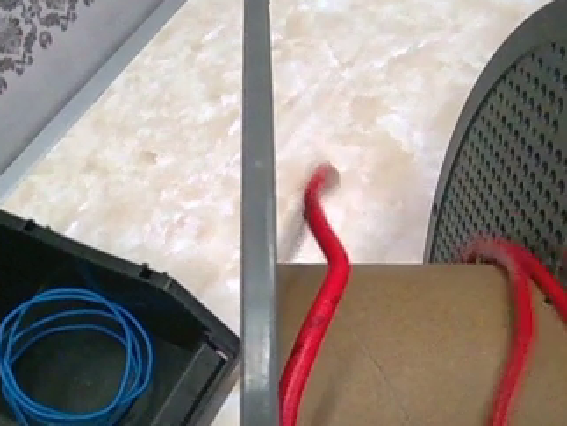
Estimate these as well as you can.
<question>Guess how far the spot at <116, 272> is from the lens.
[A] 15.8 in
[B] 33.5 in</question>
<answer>A</answer>
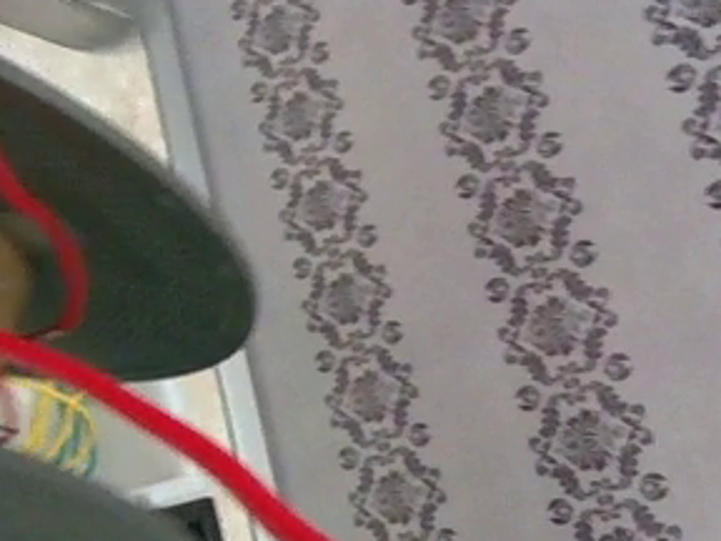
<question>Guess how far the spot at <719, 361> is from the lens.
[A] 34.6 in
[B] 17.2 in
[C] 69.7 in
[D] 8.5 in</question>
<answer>B</answer>
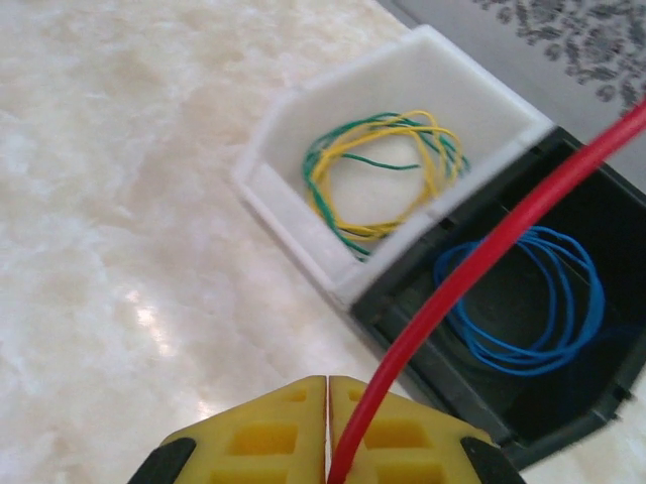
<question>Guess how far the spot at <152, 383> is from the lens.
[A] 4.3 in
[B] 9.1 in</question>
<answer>B</answer>
